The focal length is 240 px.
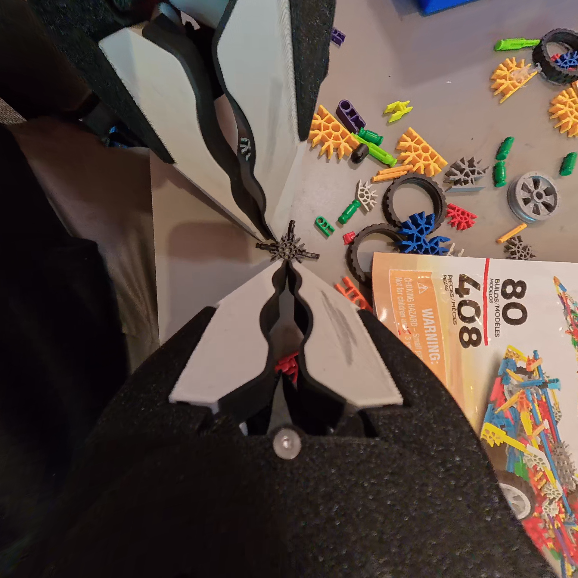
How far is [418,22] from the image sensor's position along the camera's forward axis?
18.9 centimetres

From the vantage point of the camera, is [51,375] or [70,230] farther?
[70,230]

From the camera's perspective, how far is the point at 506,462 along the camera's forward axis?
0.155m

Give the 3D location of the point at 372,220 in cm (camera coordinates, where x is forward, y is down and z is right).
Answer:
(16.9, -4.7, 5.8)

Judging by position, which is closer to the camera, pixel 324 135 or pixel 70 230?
pixel 324 135

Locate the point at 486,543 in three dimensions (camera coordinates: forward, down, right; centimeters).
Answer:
(3.9, 4.1, 3.2)

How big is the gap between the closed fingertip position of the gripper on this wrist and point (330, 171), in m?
0.075

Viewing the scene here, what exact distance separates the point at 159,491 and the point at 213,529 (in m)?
0.012

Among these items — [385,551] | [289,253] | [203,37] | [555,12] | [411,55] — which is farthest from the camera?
[555,12]

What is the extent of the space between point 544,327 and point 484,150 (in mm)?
136

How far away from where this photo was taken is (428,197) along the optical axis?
0.576 ft

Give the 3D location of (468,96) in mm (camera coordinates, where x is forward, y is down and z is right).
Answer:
(188, -149, 139)

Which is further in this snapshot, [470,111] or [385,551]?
[470,111]

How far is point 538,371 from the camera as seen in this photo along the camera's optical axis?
16.6 cm

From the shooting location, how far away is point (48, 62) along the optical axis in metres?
0.233

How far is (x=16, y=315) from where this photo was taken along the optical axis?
5.78 inches

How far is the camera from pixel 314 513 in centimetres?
4.2

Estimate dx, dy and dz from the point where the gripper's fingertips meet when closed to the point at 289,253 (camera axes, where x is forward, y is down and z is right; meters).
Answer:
(0.006, -0.008, 0.000)

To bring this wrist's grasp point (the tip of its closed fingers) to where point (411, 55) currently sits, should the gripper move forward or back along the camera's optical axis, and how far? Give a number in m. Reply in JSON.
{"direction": "forward", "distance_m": 0.033}

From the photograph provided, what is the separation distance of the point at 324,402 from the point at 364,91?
0.213 m

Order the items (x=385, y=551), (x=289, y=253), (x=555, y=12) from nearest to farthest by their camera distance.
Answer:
(x=385, y=551)
(x=289, y=253)
(x=555, y=12)

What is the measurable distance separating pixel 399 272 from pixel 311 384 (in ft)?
0.364

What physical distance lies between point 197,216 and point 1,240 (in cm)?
13.0

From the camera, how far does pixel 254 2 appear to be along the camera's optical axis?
0.069 m

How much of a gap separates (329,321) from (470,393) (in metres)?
0.133

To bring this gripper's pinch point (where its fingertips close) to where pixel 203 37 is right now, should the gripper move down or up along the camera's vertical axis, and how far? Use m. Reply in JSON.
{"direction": "up", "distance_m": 0.087}

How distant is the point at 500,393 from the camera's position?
0.161 m
